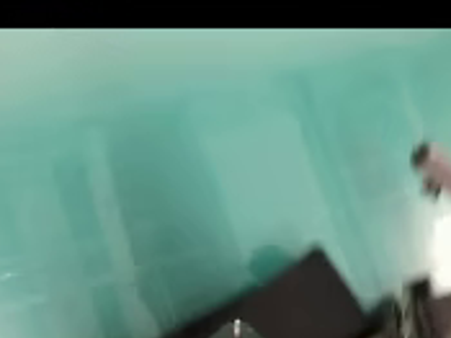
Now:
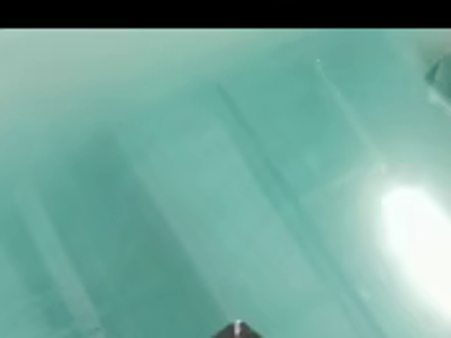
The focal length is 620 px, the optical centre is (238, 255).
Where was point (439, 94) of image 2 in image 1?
out of view
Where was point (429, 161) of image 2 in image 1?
out of view
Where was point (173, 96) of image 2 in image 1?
[345, 84]
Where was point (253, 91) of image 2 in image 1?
[419, 94]
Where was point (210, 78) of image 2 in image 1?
[380, 73]
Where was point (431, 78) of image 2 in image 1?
out of view
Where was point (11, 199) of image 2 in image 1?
[186, 153]
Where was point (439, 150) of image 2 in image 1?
out of view
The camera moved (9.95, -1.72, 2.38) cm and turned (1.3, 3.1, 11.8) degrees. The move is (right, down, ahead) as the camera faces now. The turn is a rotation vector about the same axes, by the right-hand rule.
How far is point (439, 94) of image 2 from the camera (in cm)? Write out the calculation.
Same point in image 1: out of view, so can't triangulate
Depth by eye ~ 68.5 cm
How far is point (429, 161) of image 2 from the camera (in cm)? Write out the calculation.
Same point in image 1: out of view, so can't triangulate
Depth by eye ~ 64.5 cm
